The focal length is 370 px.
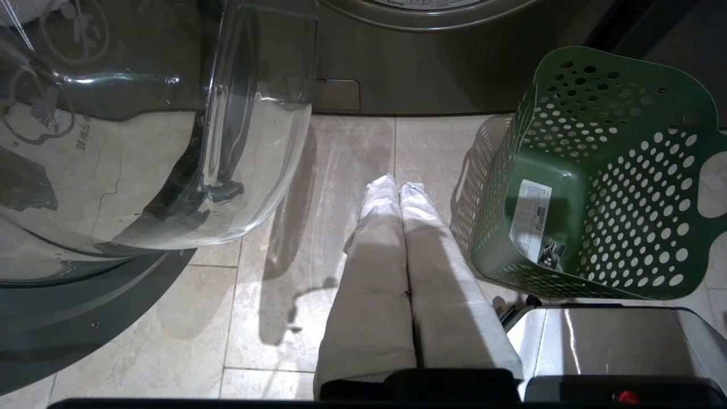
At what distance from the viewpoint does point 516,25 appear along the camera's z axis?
63.2 cm

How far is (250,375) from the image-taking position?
725 mm

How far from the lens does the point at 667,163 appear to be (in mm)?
607

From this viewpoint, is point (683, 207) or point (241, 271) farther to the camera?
point (241, 271)

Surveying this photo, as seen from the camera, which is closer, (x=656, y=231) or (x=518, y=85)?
(x=656, y=231)

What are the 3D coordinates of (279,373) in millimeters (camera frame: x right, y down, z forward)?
(-165, 323, 726)

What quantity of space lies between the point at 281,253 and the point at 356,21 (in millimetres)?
475

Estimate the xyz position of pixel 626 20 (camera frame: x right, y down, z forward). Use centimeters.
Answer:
(46.8, -33.7, 65.1)

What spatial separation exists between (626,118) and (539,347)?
465 mm

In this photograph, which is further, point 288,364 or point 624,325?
point 288,364

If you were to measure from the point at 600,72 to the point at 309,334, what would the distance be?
715mm

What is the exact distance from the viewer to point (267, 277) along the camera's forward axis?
30.76 inches

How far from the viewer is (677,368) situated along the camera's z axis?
1.639ft

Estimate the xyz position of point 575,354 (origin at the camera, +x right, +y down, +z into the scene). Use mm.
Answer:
(292, 200, 504)

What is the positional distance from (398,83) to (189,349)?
0.692 m

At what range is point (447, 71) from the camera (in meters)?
0.744

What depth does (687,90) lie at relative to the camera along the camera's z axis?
0.581m

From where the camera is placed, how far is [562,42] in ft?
2.234

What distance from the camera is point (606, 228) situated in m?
0.712

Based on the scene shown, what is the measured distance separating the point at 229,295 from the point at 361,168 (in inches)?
15.67

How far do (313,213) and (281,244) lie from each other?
0.313 ft
